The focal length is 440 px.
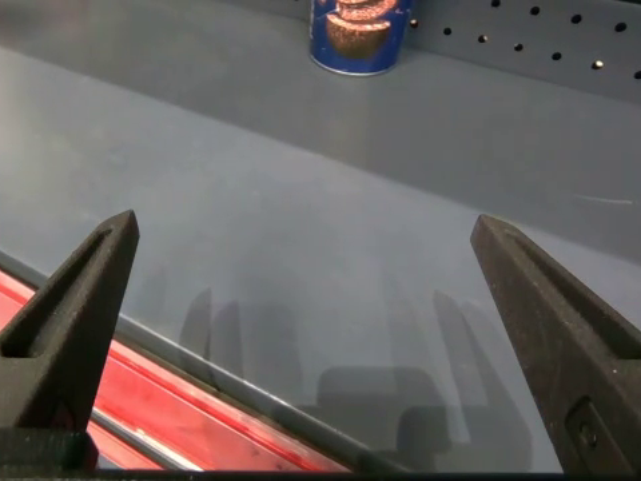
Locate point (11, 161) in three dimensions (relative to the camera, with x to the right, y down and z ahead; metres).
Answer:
(-0.282, -0.073, 0.371)

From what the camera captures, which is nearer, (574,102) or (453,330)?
(453,330)

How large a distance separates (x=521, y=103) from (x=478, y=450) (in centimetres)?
37.9

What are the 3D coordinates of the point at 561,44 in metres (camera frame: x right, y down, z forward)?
(0.267, -0.219, 0.512)

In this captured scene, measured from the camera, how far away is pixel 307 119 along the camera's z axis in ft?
1.452

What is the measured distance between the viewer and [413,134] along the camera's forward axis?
0.441 meters

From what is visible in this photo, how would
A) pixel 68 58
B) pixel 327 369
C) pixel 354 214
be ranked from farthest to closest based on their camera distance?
1. pixel 68 58
2. pixel 354 214
3. pixel 327 369

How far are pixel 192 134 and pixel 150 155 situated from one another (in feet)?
0.159

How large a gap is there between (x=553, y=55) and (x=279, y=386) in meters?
0.494

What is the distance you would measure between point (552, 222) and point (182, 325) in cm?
30.5

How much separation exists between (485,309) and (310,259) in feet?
0.411

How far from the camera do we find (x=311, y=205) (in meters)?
0.366

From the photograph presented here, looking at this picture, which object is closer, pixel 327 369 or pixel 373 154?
pixel 327 369

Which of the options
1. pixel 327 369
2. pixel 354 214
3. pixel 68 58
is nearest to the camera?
pixel 327 369

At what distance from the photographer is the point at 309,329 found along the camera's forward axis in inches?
11.44

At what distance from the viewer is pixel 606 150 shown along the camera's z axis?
44.9 cm

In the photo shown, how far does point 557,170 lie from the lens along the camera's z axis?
1.386 ft

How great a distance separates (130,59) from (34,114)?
13.6 cm

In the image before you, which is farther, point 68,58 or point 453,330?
point 68,58

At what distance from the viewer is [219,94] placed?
0.462 metres

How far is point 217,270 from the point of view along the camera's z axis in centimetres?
31.4

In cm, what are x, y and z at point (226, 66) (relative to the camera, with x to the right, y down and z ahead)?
(-11.0, -20.3, 49.9)

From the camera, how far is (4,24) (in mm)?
537
